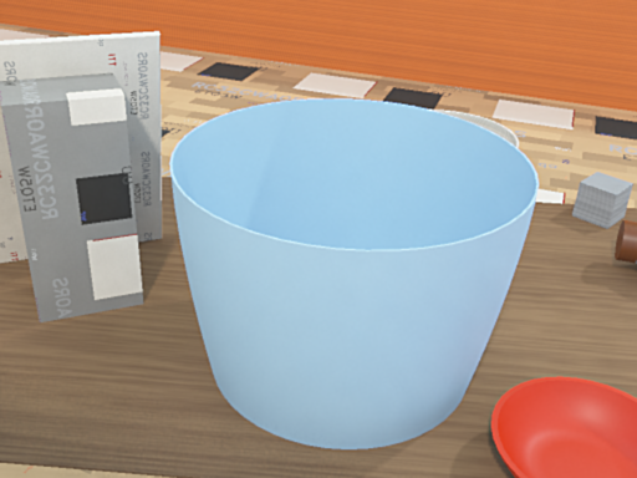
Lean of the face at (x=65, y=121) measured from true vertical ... 0°
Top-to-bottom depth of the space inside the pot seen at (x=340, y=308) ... 126 millimeters
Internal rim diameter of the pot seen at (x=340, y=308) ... 188 millimeters
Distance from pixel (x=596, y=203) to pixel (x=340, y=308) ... 364 millimeters
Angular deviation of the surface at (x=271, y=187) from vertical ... 7°
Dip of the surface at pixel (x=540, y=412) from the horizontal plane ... 45°
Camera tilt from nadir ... 60°
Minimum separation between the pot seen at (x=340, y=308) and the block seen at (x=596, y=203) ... 195 millimeters
